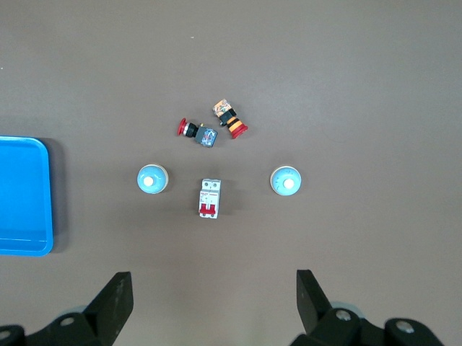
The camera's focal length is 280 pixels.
how wide would u say the breaker is
approx. 1.6 inches
Find the distance between the breaker and the camera.
approx. 21.6 inches
Guess the length of the breaker.
approx. 3.1 inches
